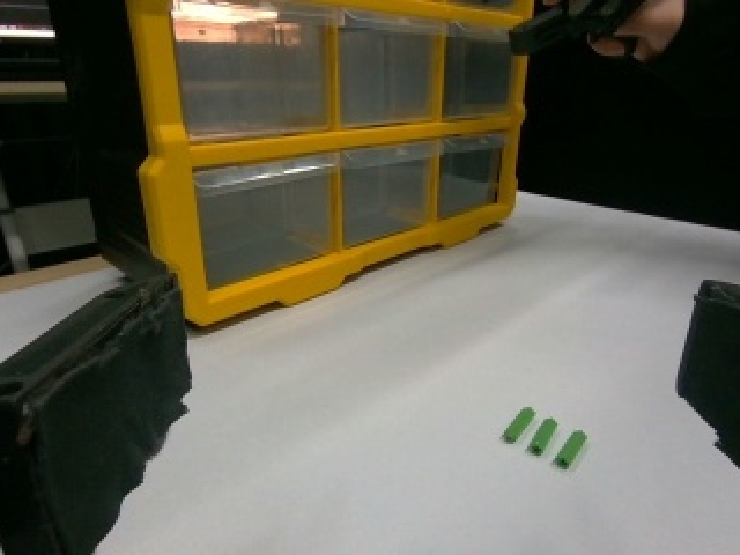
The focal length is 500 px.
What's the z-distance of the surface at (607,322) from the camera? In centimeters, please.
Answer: 35.2 cm
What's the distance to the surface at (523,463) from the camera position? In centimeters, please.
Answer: 22.5 cm
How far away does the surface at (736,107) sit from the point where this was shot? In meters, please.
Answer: 0.413 m
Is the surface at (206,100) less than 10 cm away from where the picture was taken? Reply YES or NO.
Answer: NO
